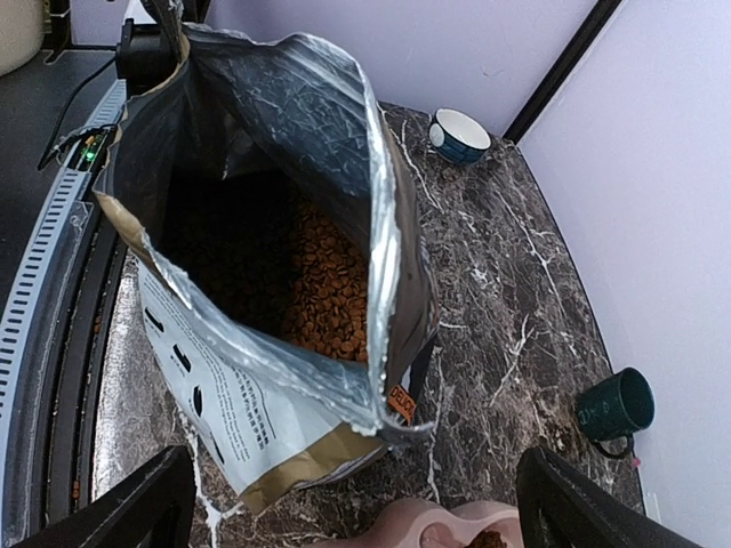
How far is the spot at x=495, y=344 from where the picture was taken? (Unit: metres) around 0.485 m
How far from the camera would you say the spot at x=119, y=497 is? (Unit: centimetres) around 6.3 cm
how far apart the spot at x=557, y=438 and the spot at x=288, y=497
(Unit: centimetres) around 34.9 cm
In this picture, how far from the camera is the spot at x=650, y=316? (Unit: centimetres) around 50.6 cm
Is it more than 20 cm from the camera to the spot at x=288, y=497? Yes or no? yes
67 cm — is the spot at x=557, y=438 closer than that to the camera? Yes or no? yes
